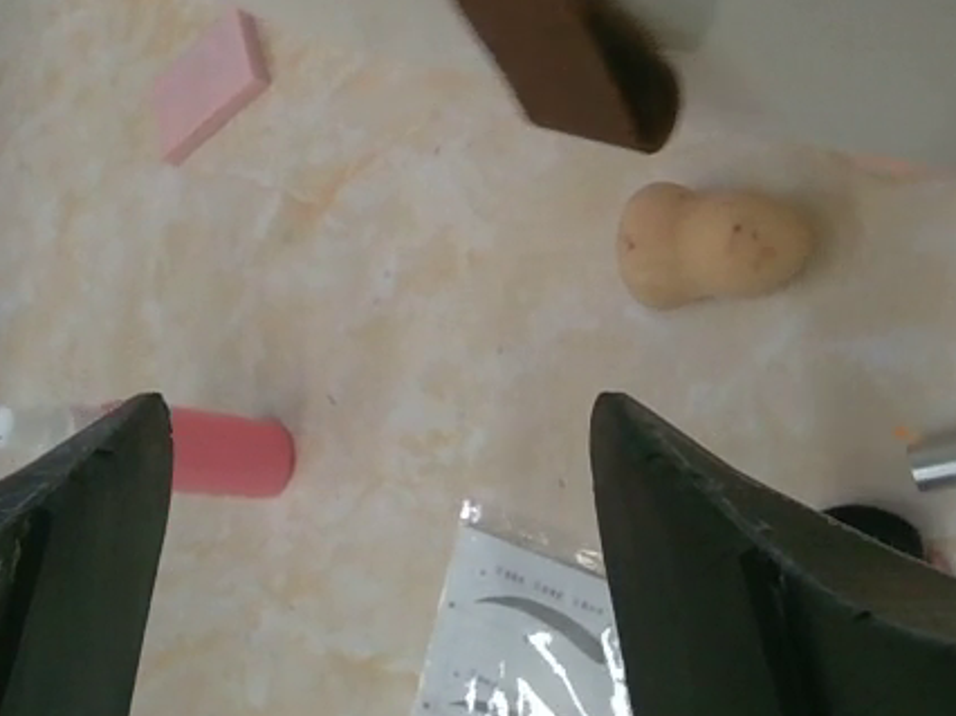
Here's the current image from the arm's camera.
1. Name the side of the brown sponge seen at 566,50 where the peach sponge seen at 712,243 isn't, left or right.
left
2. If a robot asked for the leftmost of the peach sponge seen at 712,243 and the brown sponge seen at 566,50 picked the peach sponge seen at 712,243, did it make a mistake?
yes
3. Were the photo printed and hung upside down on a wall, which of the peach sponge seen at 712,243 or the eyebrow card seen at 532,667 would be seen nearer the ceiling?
the eyebrow card
